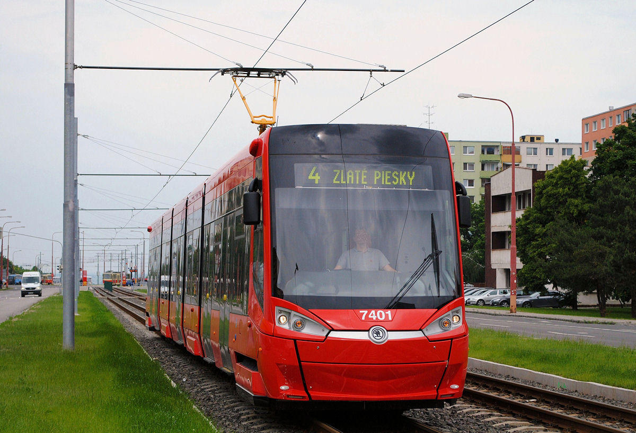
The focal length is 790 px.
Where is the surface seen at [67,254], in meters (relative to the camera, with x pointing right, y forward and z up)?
(-5.52, 17.47, -0.84)

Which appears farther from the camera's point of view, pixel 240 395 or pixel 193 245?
pixel 193 245

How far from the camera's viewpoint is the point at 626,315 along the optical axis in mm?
41438

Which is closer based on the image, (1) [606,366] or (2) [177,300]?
(1) [606,366]

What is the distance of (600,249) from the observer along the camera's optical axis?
124 feet

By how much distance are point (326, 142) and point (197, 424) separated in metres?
3.32

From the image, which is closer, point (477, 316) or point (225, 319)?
point (225, 319)

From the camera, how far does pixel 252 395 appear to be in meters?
8.54

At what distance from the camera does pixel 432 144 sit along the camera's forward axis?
898 cm

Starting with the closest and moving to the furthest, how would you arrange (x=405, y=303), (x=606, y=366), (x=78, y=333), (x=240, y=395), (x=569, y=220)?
(x=405, y=303), (x=240, y=395), (x=606, y=366), (x=78, y=333), (x=569, y=220)

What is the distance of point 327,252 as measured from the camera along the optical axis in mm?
8273

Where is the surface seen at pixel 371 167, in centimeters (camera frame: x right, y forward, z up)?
(59, 873, 55)

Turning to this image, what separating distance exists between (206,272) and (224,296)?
2.02 metres

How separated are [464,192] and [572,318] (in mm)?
28963

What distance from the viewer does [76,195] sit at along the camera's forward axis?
119 feet

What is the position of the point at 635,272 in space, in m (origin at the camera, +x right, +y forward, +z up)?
(14.73, 36.78, -2.62)

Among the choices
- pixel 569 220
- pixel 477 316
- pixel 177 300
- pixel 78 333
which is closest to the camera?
pixel 177 300

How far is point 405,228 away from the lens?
8484 millimetres

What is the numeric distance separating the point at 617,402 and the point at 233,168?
6.20 meters

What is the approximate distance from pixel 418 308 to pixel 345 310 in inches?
30.5

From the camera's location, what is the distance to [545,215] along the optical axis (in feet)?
167

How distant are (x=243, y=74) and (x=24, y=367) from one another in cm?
805

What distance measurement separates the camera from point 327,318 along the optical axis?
7.83 meters
